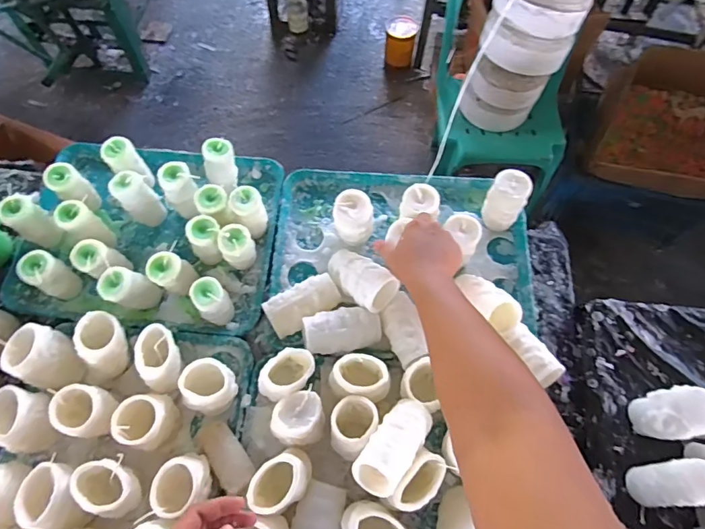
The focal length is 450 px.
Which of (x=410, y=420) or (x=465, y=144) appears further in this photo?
(x=465, y=144)

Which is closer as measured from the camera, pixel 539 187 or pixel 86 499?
pixel 86 499

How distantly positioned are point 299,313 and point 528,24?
89.1 cm

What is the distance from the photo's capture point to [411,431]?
57.4 cm

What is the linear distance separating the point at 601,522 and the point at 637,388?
47.5 centimetres

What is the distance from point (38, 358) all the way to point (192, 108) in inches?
55.18

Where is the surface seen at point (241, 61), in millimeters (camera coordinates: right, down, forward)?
(-476, -867, 1914)

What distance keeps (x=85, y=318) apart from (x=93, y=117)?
1456mm

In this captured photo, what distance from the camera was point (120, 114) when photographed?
70.47 inches

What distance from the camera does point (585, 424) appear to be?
67.5 centimetres

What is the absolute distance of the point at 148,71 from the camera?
1.82 meters

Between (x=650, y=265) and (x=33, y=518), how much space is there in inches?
66.31

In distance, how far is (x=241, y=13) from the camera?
2.02m

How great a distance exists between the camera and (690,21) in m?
1.99

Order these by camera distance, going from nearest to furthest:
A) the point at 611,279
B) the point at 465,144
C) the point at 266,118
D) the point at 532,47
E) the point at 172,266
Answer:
the point at 172,266 → the point at 532,47 → the point at 465,144 → the point at 611,279 → the point at 266,118

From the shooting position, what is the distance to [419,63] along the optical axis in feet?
5.98

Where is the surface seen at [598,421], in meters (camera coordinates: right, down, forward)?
(0.348, 0.221, 0.657)

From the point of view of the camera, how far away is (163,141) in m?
1.74

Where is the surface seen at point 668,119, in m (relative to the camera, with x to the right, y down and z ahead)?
(0.965, -0.446, 1.407)

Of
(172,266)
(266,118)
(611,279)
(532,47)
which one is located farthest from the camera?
(266,118)

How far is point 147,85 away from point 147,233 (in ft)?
4.21

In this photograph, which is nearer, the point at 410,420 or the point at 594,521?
the point at 594,521

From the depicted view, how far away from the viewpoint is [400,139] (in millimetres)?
1760
